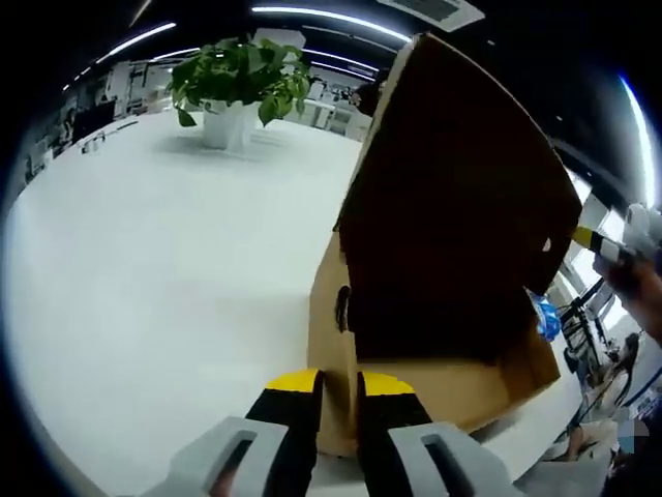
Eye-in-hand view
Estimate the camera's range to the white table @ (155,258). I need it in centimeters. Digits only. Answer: 18
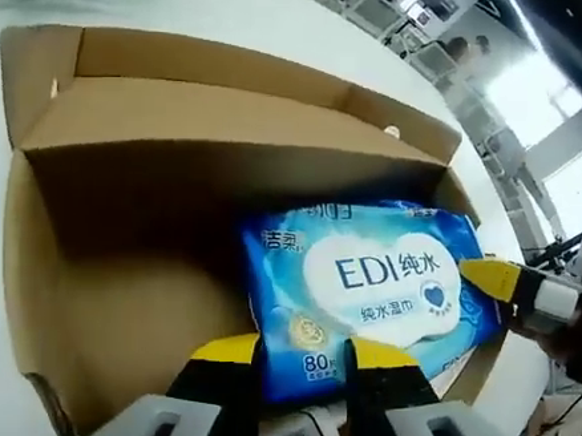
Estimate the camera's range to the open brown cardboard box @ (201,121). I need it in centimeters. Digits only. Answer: 11
